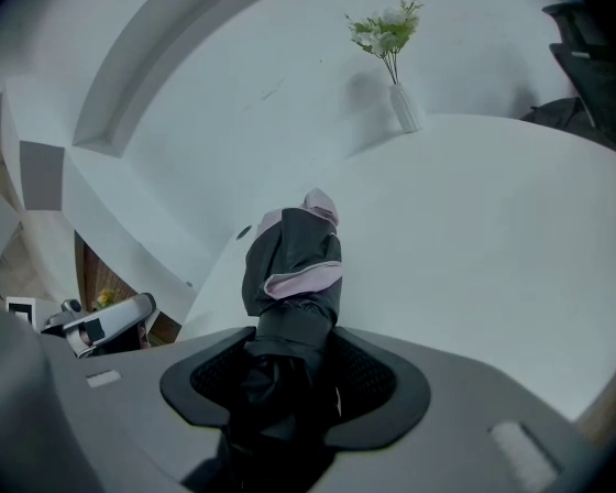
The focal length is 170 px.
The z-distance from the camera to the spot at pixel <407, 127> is 0.35 metres.
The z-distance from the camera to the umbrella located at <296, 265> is 0.11 metres.
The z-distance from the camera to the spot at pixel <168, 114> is 0.35 metres.
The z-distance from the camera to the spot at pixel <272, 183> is 0.52 metres.
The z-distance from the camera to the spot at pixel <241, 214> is 0.58 metres.
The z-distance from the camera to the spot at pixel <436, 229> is 0.15 metres.
